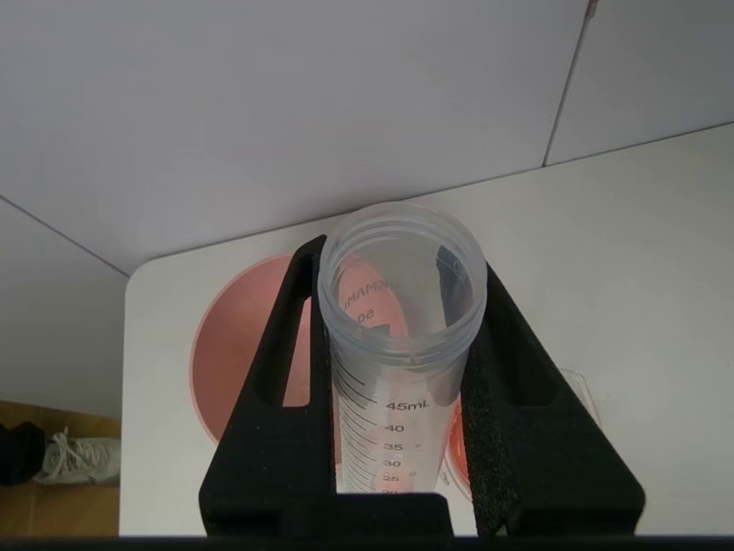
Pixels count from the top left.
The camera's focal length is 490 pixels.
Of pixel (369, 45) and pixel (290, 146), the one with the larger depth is pixel (290, 146).
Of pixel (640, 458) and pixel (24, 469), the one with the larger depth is pixel (24, 469).
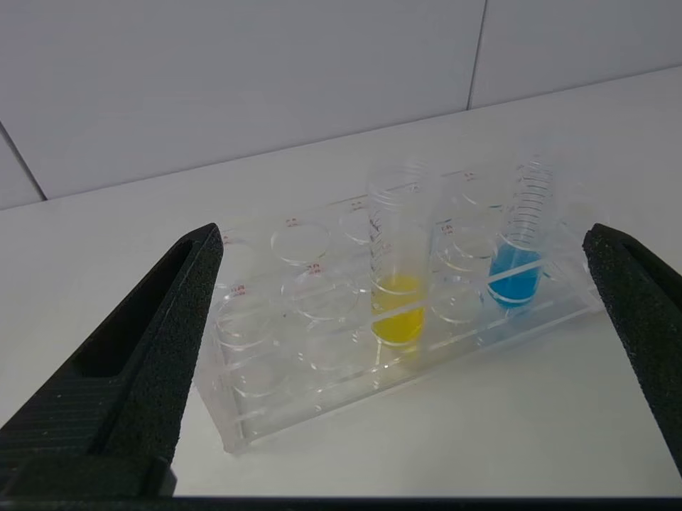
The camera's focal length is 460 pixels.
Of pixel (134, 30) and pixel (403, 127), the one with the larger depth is pixel (403, 127).
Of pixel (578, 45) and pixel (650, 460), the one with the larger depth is pixel (578, 45).
